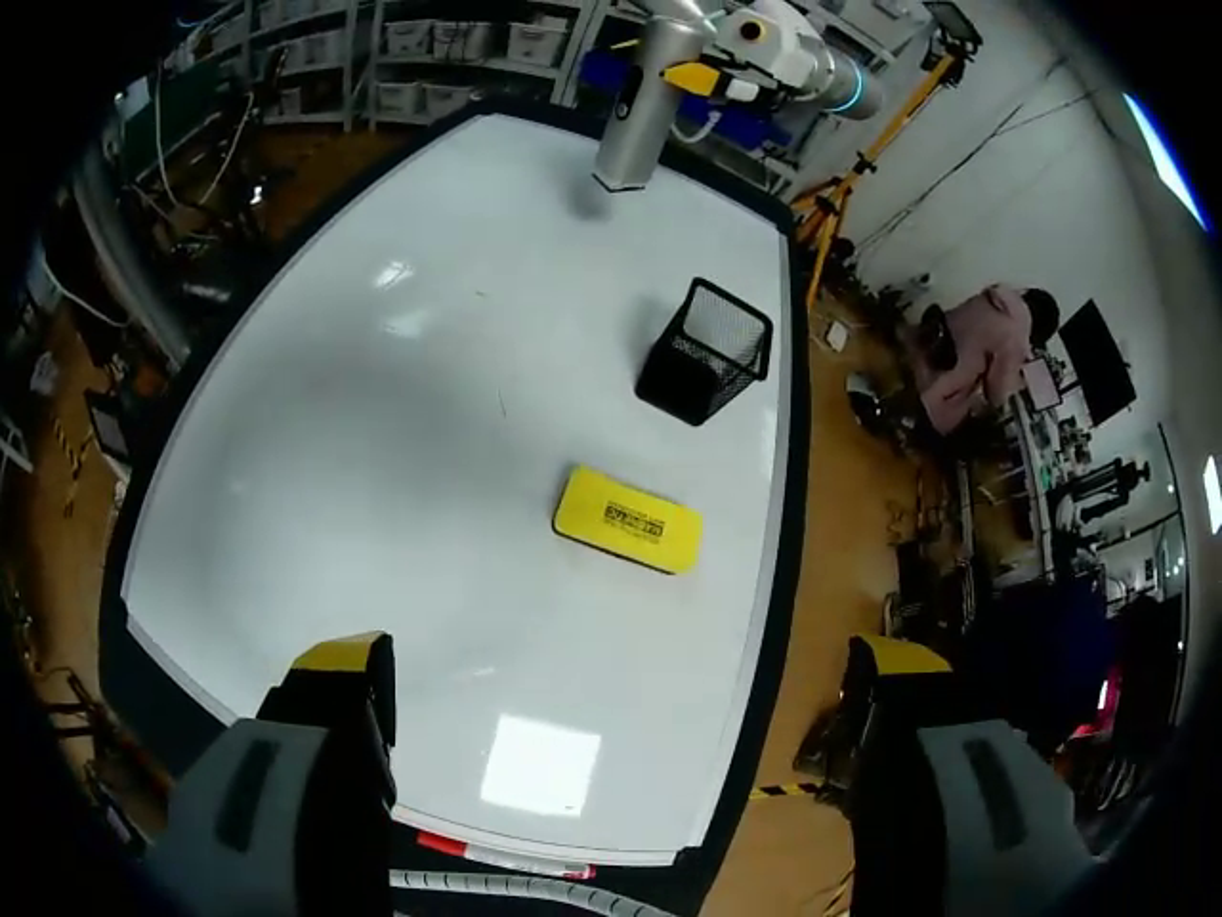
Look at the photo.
Q: From this photo, how wide is the yellow eraser at (604, 514)? Give it in cm. Answer in JSON.
A: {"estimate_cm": 5.0}
Q: what depth is the yellow eraser at (604, 514) at
Give it in cm. Answer in JSON.
A: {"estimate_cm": 29.2}
Q: What's the real length of the yellow eraser at (604, 514), longest dimension? Give it in cm. Answer in JSON.
A: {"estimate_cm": 10.9}
